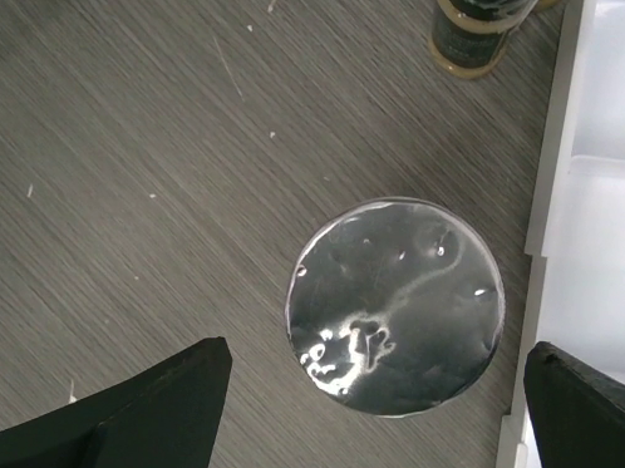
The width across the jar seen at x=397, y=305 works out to six centimetres.
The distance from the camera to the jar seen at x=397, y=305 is fourteen centimetres.
